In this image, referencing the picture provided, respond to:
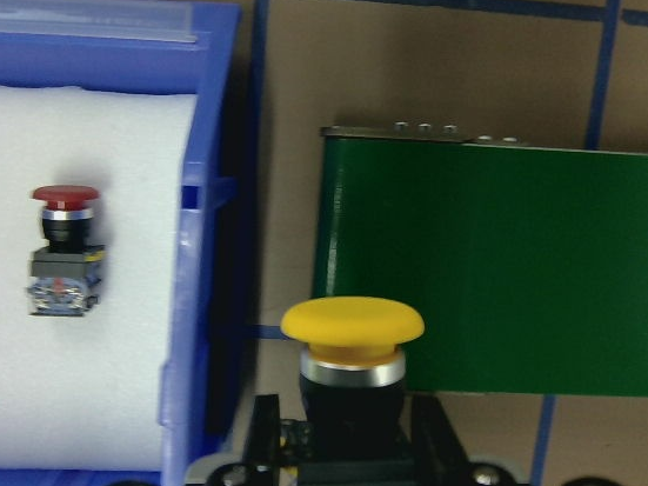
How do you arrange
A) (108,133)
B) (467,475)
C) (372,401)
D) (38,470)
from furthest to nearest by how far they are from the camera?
(38,470)
(108,133)
(372,401)
(467,475)

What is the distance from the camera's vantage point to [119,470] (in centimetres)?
37.7

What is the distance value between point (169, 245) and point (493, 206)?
0.671 feet

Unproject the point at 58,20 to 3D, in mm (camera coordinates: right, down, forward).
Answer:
(-151, -126, 303)

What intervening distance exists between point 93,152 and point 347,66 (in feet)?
0.582

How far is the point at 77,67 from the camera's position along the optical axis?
32.0 cm

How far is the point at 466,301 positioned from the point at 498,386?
5.8 cm

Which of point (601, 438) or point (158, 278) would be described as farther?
point (601, 438)

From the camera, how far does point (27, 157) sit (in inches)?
13.50

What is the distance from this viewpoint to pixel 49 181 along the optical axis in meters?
0.346

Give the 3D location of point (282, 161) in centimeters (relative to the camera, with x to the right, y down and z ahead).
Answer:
(-2.9, -5.7, 37.9)

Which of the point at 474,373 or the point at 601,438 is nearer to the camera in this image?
the point at 474,373

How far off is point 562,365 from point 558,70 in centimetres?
20.0

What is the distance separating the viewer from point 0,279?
354 millimetres

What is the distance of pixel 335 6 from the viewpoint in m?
0.366

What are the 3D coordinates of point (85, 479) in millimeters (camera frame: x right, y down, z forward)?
(-162, 160, 369)

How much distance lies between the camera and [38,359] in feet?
1.190

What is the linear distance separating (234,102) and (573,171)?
0.722 feet

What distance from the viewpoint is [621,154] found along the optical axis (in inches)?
12.68

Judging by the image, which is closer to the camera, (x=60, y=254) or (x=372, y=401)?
(x=372, y=401)

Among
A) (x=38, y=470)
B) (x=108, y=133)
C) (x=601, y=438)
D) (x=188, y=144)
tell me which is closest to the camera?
(x=188, y=144)

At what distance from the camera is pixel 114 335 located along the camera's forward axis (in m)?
0.363

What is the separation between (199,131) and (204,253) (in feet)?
0.208
